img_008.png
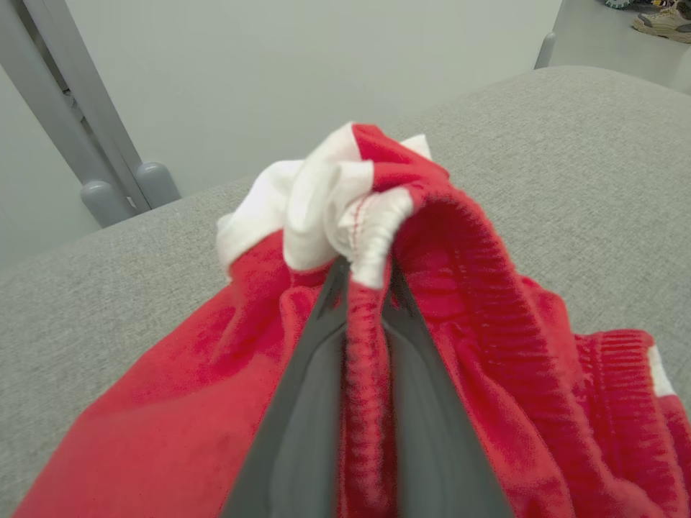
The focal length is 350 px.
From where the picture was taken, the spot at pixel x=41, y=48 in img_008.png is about 344 mm away.
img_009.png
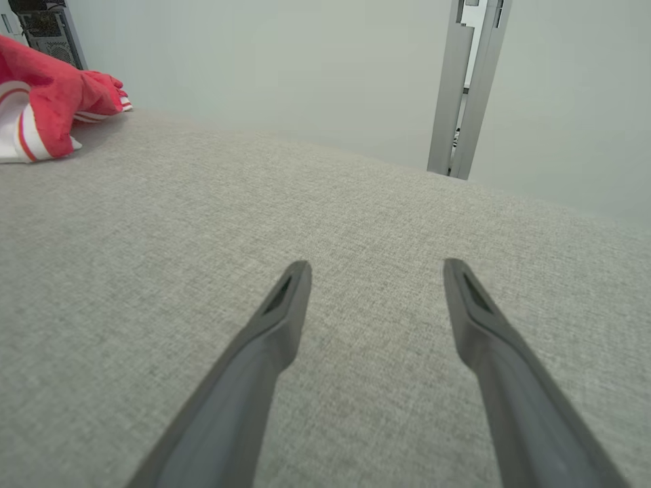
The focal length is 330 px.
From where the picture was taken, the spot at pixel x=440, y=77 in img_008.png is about 690 mm away.
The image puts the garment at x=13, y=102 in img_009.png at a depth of 278 mm.
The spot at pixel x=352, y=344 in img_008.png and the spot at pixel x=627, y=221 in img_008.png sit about 214 mm from each other.
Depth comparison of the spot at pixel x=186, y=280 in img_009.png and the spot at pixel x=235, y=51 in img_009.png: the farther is the spot at pixel x=235, y=51 in img_009.png.
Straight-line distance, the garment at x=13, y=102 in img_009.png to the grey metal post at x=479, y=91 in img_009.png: 535 mm.
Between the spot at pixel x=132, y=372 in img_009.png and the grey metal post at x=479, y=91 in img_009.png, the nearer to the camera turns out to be the spot at pixel x=132, y=372 in img_009.png.
